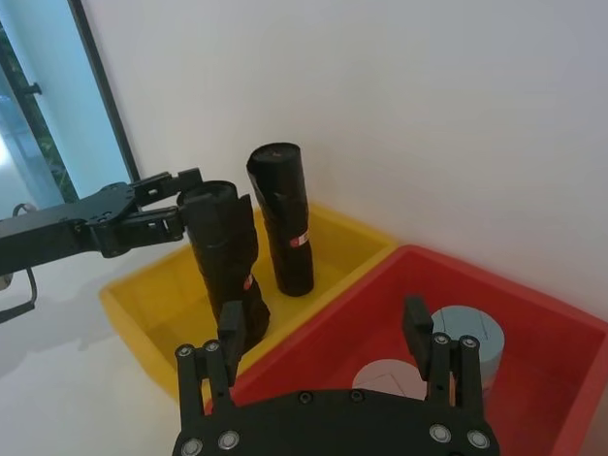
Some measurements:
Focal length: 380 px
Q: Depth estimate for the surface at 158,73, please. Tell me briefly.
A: Maybe 587 mm.
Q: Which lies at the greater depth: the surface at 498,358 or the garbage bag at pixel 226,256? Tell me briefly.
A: the garbage bag at pixel 226,256
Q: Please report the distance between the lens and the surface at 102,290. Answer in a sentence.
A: The camera is 353 mm from the surface at 102,290.
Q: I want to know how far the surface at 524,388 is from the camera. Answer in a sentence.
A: The camera is 295 mm from the surface at 524,388.
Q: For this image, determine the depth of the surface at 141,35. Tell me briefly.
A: About 575 mm from the camera.
